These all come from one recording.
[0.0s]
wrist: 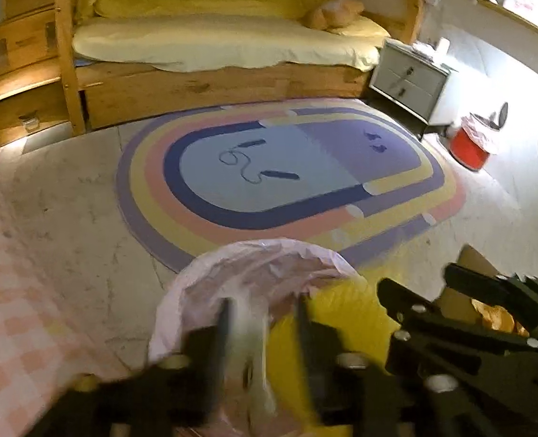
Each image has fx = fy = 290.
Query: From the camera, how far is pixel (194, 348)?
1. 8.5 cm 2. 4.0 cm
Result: 1
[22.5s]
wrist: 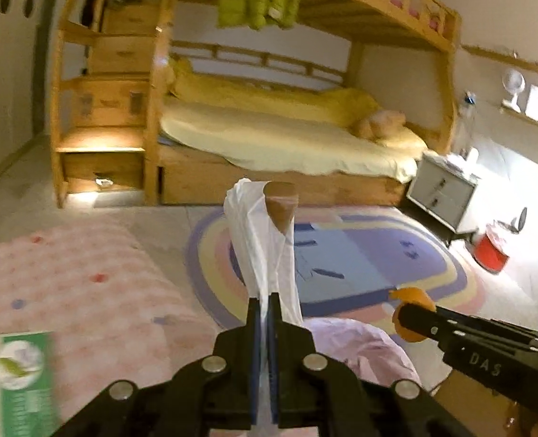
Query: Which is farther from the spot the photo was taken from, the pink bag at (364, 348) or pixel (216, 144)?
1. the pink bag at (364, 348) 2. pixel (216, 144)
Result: 2
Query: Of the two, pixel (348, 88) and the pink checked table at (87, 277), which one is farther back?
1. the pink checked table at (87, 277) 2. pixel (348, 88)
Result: 2
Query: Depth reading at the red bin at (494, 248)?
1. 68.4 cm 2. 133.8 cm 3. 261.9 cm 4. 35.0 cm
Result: 2
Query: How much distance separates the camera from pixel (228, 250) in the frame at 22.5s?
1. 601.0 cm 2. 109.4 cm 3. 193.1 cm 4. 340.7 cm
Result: 2
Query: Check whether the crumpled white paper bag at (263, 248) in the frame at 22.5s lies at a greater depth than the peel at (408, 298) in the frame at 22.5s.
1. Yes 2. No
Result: 2
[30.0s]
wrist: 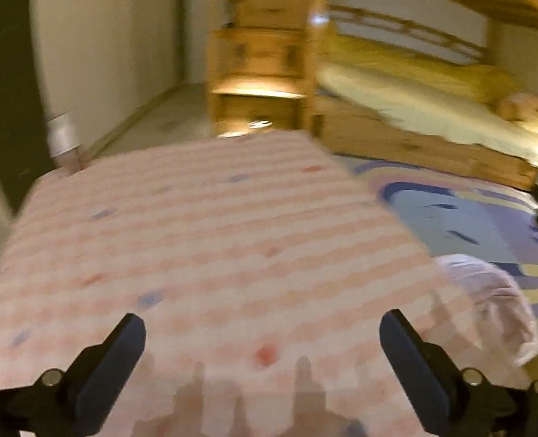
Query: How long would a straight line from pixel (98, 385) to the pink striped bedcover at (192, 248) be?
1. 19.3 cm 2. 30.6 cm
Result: 1
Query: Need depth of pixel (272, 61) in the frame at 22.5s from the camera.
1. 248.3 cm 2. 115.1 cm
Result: 1
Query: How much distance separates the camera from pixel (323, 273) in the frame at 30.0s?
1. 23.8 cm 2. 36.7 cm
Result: 1
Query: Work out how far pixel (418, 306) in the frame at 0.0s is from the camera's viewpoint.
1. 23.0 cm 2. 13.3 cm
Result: 2
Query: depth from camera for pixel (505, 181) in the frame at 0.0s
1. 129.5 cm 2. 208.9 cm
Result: 1
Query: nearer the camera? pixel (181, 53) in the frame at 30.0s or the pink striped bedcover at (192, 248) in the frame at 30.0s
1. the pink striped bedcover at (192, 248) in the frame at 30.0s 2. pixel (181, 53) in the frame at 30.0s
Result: 1
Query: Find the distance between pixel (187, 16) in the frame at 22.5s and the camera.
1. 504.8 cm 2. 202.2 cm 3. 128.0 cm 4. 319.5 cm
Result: 2
